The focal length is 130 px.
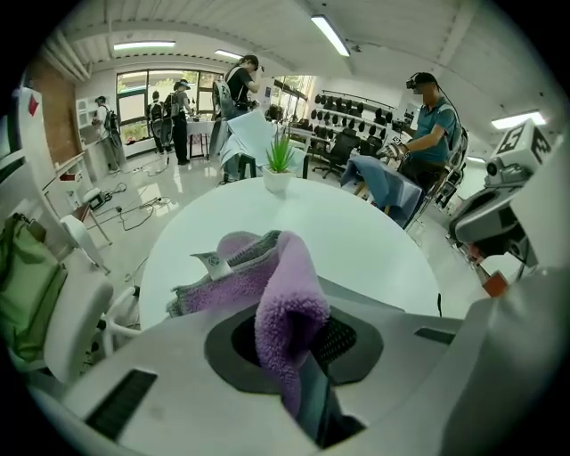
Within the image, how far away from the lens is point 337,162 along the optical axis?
8.157ft

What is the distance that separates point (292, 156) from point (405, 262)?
38.02 inches

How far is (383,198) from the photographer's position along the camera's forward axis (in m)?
0.751

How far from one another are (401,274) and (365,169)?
2.918ft

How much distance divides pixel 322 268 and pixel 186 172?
8.525 ft

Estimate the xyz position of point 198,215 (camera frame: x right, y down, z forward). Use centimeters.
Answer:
(-14.7, -2.0, 19.9)

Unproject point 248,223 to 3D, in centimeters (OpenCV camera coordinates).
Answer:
(-5.9, -0.5, 20.4)

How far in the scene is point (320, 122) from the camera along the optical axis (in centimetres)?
306.7

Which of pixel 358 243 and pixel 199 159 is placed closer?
pixel 358 243

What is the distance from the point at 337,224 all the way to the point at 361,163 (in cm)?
88.7

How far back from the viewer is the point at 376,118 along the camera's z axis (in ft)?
7.459

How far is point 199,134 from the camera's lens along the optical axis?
1.919m

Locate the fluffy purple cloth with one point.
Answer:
(277, 302)

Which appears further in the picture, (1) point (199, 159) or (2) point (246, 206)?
(1) point (199, 159)

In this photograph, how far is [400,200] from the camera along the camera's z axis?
2.282 feet

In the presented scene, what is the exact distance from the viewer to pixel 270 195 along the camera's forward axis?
0.280m

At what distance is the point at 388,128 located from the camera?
2235mm

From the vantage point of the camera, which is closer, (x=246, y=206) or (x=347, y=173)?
(x=246, y=206)
